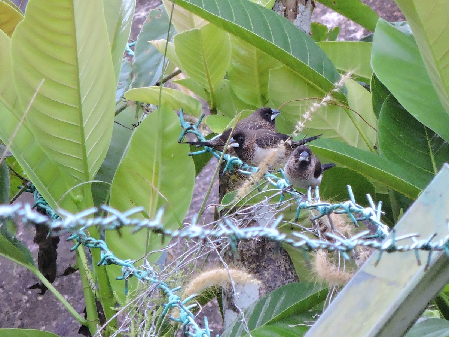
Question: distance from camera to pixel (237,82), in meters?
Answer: Roughly 0.730 meters from the viewpoint.

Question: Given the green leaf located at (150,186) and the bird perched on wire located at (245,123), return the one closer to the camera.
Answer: The green leaf, I think.

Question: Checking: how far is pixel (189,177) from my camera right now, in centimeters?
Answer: That's 62.4 centimeters.

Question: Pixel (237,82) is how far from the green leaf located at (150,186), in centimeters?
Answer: Around 19.0 centimeters.

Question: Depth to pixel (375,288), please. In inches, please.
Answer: I'd estimate 14.1 inches.

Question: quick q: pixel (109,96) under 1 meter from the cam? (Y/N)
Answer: Y

